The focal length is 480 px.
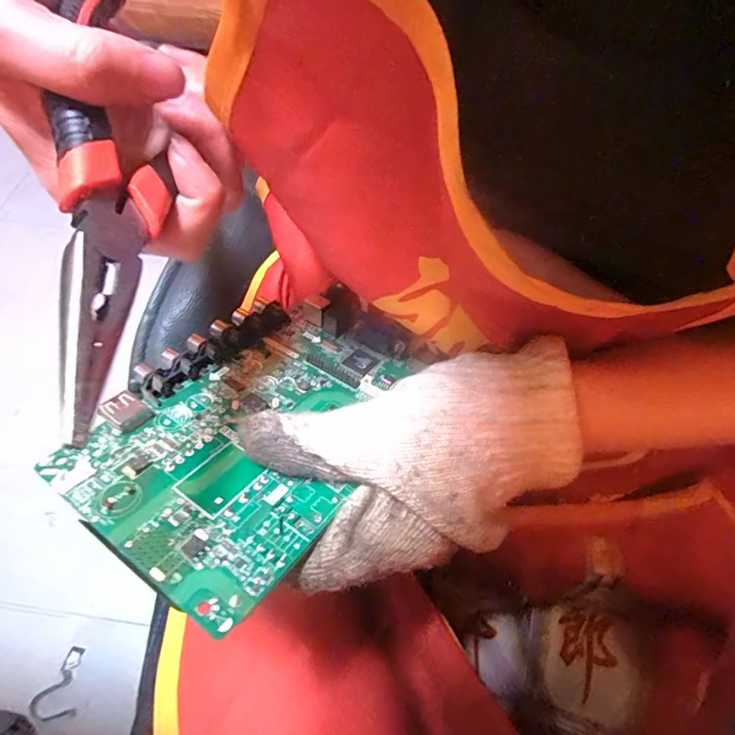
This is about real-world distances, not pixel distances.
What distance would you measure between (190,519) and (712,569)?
10.62 inches

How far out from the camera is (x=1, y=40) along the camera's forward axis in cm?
12.4

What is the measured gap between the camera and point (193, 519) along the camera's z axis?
163mm

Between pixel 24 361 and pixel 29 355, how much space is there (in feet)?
0.053

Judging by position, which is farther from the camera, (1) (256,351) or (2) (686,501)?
(2) (686,501)

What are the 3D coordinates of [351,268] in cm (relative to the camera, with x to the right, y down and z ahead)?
(-0.6, -3.8, 18.5)

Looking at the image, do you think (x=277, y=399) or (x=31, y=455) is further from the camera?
(x=31, y=455)

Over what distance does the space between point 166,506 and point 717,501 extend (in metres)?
0.280

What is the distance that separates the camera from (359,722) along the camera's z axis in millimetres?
216

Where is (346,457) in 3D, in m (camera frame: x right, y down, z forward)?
(-0.007, 0.032, 0.169)

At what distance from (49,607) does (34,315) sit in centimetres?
64.0

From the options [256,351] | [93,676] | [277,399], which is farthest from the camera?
[93,676]

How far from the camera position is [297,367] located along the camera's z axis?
227mm

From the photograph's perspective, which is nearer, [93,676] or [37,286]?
[93,676]

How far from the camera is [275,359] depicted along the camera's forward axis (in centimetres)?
23.0

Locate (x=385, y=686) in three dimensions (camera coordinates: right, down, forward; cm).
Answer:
(0.9, 15.3, 23.0)

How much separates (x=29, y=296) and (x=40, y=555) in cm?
61.6

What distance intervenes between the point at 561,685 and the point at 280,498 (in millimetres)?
192

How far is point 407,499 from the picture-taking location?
0.160 meters

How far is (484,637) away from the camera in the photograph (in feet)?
0.859

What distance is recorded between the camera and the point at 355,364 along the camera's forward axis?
9.09 inches

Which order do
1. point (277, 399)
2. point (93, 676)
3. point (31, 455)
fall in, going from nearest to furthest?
point (277, 399) < point (93, 676) < point (31, 455)

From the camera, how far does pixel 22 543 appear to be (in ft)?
2.624
